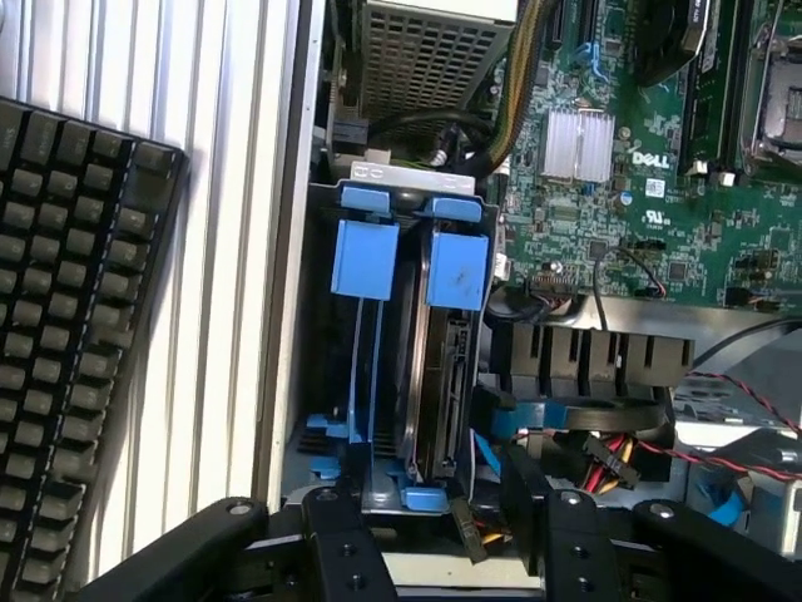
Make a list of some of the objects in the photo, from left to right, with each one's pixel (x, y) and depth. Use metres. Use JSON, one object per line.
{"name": "black keyboard", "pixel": [88, 211], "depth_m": 0.280}
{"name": "silver heatsink", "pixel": [577, 144], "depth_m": 0.311}
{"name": "black cooling fan", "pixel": [669, 33], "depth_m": 0.269}
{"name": "green motherboard", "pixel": [709, 242], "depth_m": 0.334}

